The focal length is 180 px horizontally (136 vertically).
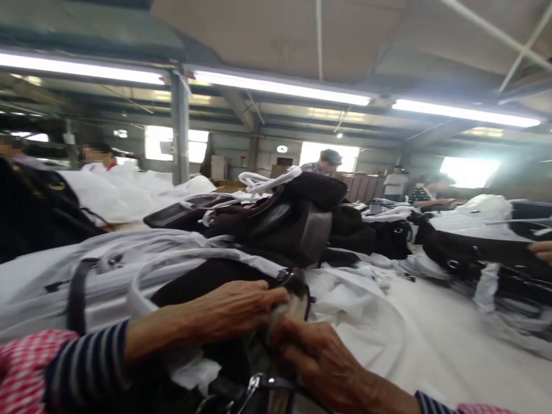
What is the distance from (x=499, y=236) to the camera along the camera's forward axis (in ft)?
1.840

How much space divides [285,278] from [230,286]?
102 millimetres

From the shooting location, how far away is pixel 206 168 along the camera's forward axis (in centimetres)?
692.5

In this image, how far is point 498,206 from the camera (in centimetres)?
70.6

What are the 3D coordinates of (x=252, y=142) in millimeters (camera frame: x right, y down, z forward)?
(-732, -2880, 6167)

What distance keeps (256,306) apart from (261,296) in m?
0.015

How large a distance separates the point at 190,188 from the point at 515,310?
1.508 m

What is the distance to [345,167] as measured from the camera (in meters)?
6.363

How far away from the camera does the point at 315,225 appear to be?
0.467 metres

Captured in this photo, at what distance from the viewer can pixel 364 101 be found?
43.52 inches

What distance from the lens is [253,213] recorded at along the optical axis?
1.437 ft

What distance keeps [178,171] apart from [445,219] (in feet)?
5.365

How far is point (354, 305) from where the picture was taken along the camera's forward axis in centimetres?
33.5

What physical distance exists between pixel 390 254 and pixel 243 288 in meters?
0.610

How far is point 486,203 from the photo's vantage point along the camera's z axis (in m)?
0.764

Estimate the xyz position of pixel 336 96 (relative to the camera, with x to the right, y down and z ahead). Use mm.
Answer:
(422, -1004, 1165)

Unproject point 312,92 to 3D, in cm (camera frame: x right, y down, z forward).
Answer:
(26.8, -109.0, 125.0)
